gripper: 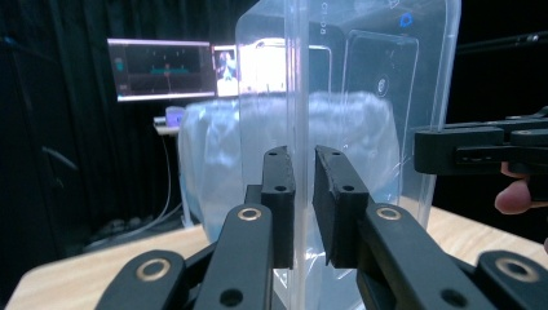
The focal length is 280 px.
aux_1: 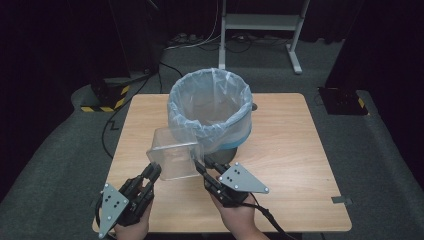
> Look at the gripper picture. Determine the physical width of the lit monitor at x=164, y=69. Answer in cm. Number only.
35.4
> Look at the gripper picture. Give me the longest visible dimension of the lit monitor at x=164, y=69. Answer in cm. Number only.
61.4
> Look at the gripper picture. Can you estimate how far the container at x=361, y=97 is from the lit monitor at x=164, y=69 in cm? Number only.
181.5
